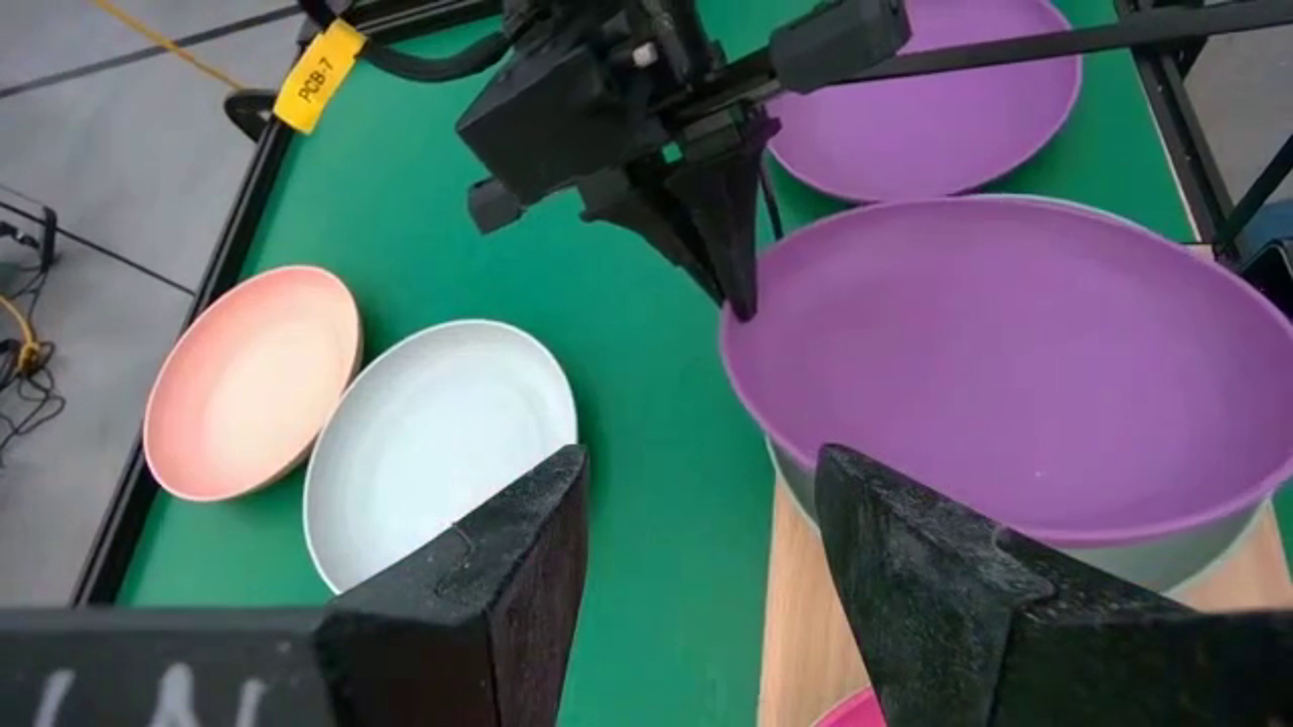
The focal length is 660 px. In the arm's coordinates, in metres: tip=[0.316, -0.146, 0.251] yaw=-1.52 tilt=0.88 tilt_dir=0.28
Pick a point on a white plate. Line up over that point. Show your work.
White plate: at (455, 412)
Going straight down, the gripper lands at: (801, 632)
Error right in the picture ≈ -0.216 m
Error up in the picture ≈ 0.149 m
Picture right, in the arm's axes = (cos(yaw), sin(yaw)) = (cos(-1.52), sin(-1.52)) = (0.051, -0.999)
Picture up, in the arm's axes = (-sin(yaw), cos(yaw)) = (0.999, 0.051)
Move = error right × picture right + error up × picture up = -0.216 × (0.051, -0.999) + 0.149 × (0.999, 0.051) = (0.138, 0.223) m
New position = tip + move = (0.316, -0.146) + (0.138, 0.223) = (0.454, 0.077) m
Length of the move = √(0.138² + 0.223²) = 0.262 m
Lined up to begin with (within 0.02 m)? 0.262 ≥ 0.02, so no
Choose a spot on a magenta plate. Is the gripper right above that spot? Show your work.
Magenta plate: at (904, 138)
Going straight down, the gripper lands at: (801, 632)
Error right in the picture ≈ 0.098 m
Error up in the picture ≈ 0.304 m
Picture right, in the arm's axes = (cos(yaw), sin(yaw)) = (cos(-1.52), sin(-1.52)) = (0.051, -0.999)
Picture up, in the arm's axes = (-sin(yaw), cos(yaw)) = (0.999, 0.051)
Move = error right × picture right + error up × picture up = 0.098 × (0.051, -0.999) + 0.304 × (0.999, 0.051) = (0.309, -0.082) m
New position = tip + move = (0.316, -0.146) + (0.309, -0.082) = (0.625, -0.228) m
Length of the move = √(0.309² + (-0.082)²) = 0.320 m
Lined up (within 0.02 m)? 0.320 ≥ 0.02, so no
